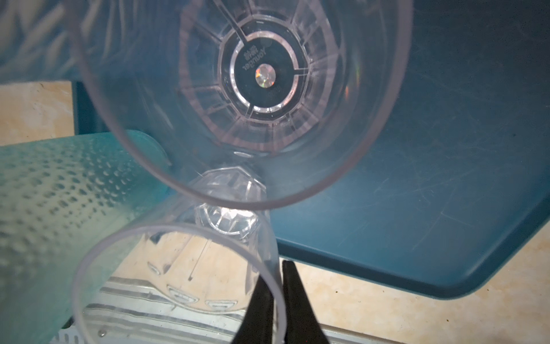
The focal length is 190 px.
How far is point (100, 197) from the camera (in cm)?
9.4
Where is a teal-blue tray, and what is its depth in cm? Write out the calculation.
Location: (416, 178)
Edge pixels: (410, 51), (410, 292)
Size in the image = 292 − 51 = 241 px
Real size ≈ 21.2 cm
Depth = focal length × real size / size in the image = 190 × 21.2 / 241 = 16.7 cm
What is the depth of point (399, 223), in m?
0.177
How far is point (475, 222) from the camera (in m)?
0.177
